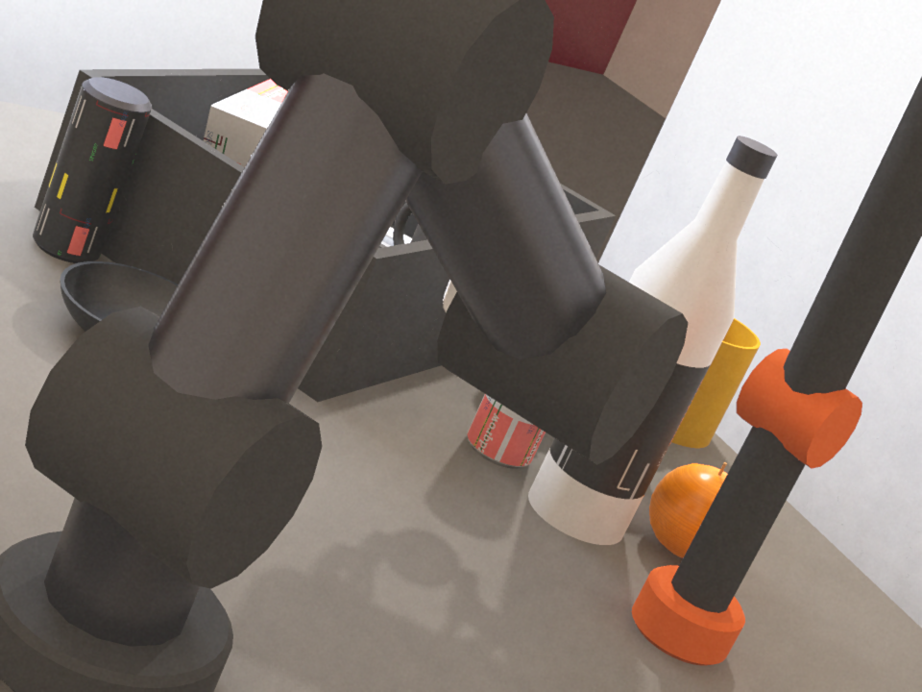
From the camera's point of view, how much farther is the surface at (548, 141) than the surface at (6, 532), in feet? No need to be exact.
14 feet
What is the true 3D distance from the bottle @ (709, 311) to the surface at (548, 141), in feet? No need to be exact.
13 feet
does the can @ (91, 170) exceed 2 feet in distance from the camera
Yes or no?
Yes
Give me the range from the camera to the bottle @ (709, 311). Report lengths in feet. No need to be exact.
4 feet
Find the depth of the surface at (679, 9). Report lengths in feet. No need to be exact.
20 feet
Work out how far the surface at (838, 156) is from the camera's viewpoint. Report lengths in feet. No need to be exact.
6 feet
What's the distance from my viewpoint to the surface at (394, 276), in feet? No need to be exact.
4 feet
